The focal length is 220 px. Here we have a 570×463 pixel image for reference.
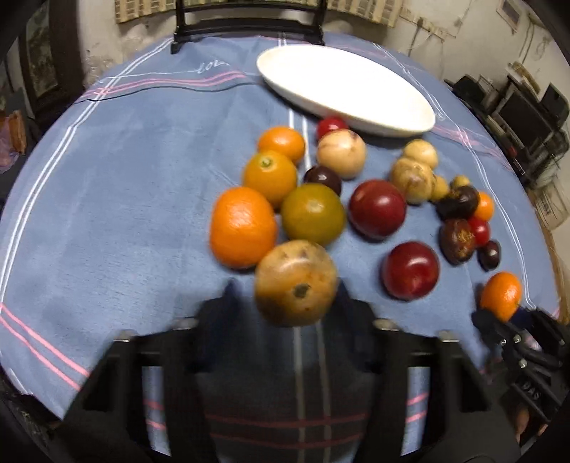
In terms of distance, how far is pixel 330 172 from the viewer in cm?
14.6

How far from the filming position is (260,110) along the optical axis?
210 mm

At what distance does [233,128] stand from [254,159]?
0.285ft

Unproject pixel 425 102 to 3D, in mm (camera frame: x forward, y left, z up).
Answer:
(247, -216, 191)

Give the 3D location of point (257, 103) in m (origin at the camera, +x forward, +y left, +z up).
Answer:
(0.213, 0.031, 0.134)

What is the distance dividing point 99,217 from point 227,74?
23.6cm

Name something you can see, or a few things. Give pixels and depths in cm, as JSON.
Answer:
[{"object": "green-yellow citrus", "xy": [314, 214], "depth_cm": 11.5}, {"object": "tan speckled fruit", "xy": [296, 282], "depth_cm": 9.9}]

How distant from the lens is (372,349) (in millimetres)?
67

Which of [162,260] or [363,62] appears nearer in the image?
[162,260]

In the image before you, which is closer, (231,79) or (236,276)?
(236,276)

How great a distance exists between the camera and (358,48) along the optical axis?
0.426 m

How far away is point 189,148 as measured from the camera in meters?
0.169

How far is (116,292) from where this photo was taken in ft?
0.349

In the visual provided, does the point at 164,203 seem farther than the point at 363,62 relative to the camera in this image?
No

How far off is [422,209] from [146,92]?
36.2 cm

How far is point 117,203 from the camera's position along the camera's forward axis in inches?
5.41

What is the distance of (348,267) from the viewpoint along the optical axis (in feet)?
0.453

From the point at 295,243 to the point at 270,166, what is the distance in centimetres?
4.8
